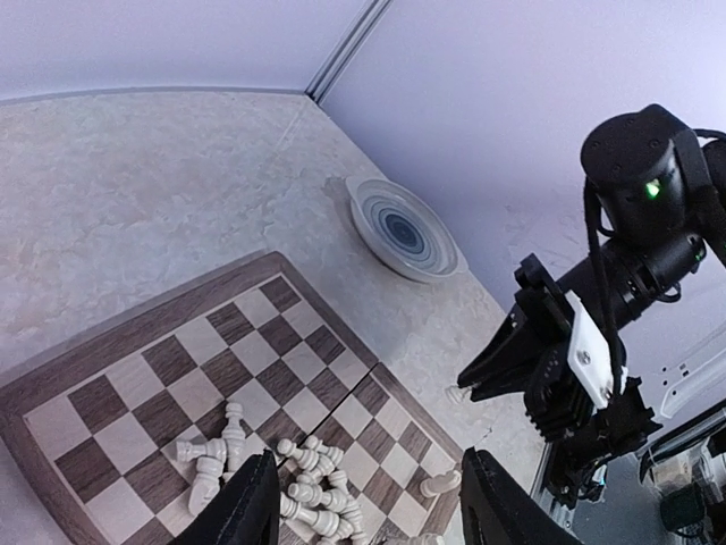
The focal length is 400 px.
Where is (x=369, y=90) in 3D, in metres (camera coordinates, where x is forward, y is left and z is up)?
(0.735, -0.010, 0.360)

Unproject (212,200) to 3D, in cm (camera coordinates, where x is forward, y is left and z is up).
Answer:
(40.3, 16.2, 7.8)

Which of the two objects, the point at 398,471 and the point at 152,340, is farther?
the point at 398,471

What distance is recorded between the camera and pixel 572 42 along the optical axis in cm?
51.3

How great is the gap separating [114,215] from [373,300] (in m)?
0.292

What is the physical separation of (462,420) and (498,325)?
0.222 m

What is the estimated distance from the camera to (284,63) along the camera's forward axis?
651 mm

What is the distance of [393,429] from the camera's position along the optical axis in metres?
0.325

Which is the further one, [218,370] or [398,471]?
[398,471]

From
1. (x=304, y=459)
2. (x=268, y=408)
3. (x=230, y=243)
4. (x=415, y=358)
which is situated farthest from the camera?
(x=415, y=358)

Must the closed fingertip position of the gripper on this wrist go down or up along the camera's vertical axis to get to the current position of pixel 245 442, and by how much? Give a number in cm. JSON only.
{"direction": "down", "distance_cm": 5.7}

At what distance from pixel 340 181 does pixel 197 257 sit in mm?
294

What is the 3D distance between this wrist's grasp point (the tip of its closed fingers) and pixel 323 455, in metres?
0.184

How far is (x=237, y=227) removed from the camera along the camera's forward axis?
1.315ft

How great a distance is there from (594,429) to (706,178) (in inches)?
16.27

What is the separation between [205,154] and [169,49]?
187 mm

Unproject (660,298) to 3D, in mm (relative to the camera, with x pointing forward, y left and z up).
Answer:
(238, -217, -18)

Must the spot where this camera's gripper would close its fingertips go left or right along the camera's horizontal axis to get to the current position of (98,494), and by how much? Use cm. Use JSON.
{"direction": "left", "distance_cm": 15.1}

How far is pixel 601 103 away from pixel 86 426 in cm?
73.4

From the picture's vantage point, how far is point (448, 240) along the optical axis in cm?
62.1

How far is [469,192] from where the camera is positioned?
0.697 meters

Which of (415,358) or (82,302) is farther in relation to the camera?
(415,358)

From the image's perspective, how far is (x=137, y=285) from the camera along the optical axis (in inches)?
11.54

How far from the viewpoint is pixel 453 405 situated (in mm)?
426

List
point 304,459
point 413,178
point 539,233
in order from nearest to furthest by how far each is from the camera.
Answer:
1. point 304,459
2. point 539,233
3. point 413,178

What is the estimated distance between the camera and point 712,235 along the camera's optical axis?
179mm

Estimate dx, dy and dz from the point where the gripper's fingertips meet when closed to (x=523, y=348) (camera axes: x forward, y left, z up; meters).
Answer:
(0.151, -0.103, 0.002)
